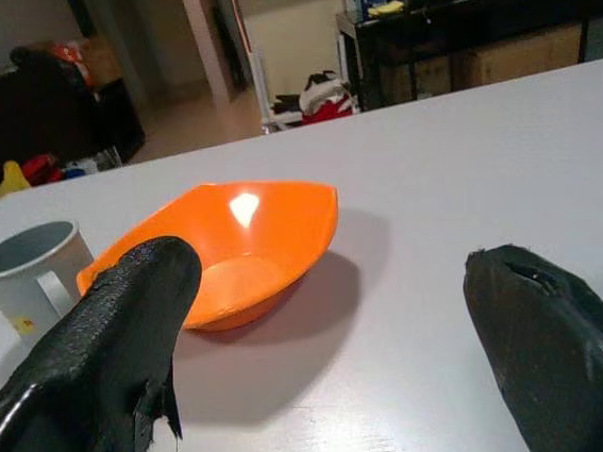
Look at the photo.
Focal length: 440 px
Q: Give me the depth of the mug. (Use "not visible" if it's out of view.)
A: That's 11.6 inches.
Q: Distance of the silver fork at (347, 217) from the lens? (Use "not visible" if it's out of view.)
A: not visible
Q: If you stretched a string from the bowl at (228, 247) straight to the spot at pixel (248, 391), how long would it be? (Use "not visible" if it's out of view.)
A: Just about 5.9 inches.
